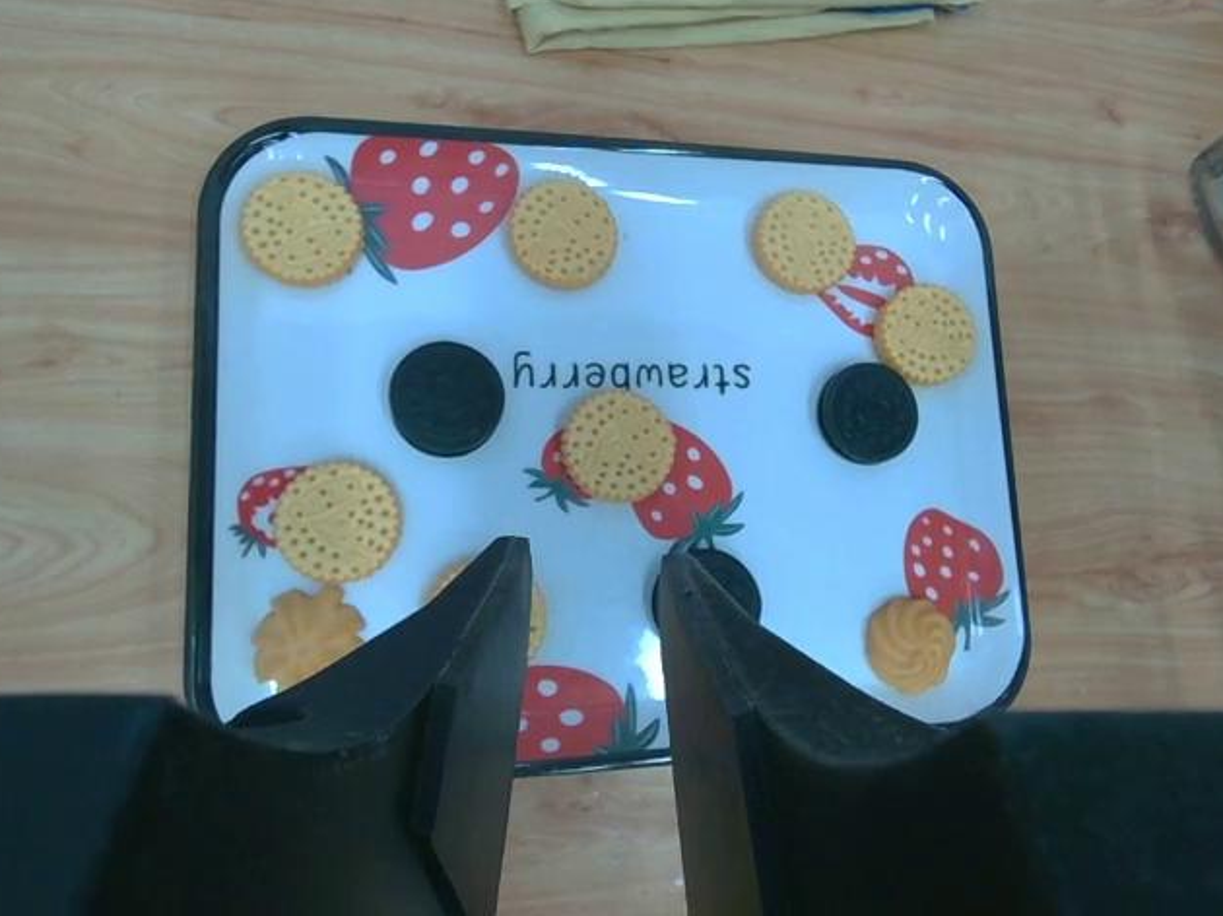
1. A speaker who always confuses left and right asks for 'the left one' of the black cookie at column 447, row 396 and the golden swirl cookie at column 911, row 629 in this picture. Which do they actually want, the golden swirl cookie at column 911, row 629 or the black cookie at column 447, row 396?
the golden swirl cookie
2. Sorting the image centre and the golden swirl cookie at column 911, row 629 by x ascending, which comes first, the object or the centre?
the centre
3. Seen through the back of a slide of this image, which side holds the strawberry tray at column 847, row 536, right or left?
left
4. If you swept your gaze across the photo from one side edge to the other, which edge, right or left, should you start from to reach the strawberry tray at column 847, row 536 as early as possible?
right
